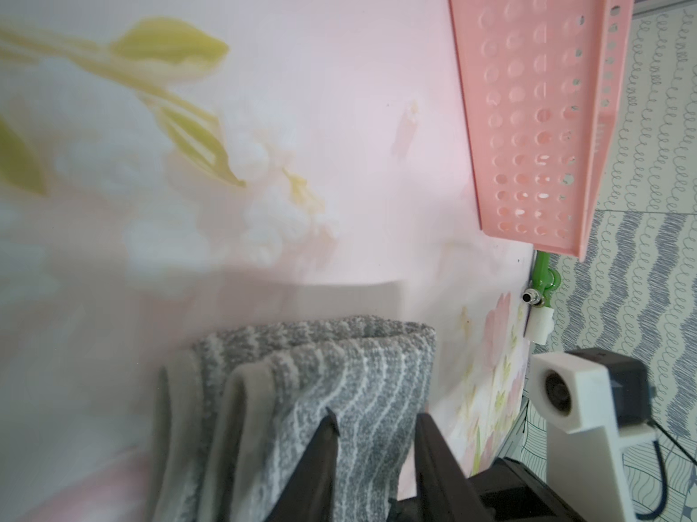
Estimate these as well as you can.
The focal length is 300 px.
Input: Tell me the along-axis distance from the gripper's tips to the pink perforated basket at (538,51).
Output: 0.149 m.
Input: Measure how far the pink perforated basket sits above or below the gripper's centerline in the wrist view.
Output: Up 0.112 m.
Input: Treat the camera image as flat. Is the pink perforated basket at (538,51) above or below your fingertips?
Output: Above.
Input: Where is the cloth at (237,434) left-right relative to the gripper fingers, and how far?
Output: Left 0.044 m.
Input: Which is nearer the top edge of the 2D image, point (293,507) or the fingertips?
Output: The fingertips.
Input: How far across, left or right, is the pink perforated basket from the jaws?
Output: Right 0.096 m.
